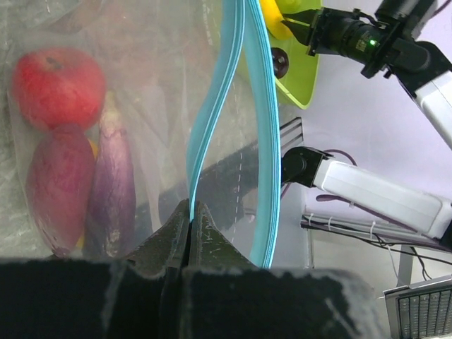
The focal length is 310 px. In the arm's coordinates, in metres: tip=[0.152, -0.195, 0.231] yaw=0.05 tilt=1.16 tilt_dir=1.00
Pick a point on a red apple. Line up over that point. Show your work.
Red apple: pixel (68, 92)
Spot straight below the gripper: (9, 181)
Error right in the image ≈ 0.017 m
Error up in the image ≈ 0.076 m
Image right, in the arm's axes = (cos(yaw), sin(yaw)) = (cos(0.05), sin(0.05)) = (0.999, 0.050)
Image up, in the arm's axes = (-sin(yaw), cos(yaw)) = (-0.050, 0.999)
Move = error right · image right + error up · image up = 0.017 · (0.999, 0.050) + 0.076 · (-0.050, 0.999) = (0.013, 0.077) m
Goal = tip + move = (0.152, -0.195) + (0.013, 0.077) = (0.165, -0.118) m
Length of the move = √(0.013² + 0.077²) = 0.078 m
Lined up before the move (within 0.02 m)? 0.078 ≥ 0.02, so no
